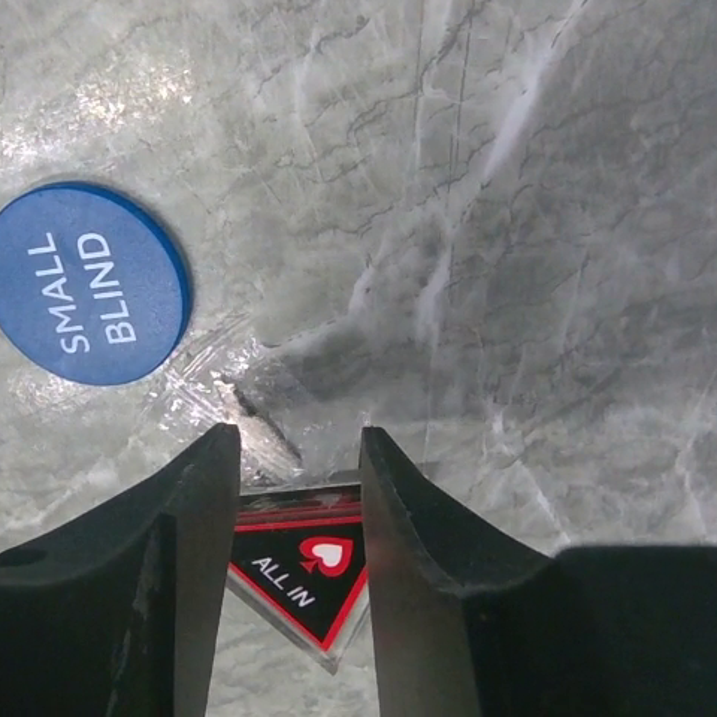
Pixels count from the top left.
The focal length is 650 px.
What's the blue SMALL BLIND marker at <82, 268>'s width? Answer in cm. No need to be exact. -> About 5 cm
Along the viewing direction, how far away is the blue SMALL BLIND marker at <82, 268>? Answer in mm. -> About 146 mm
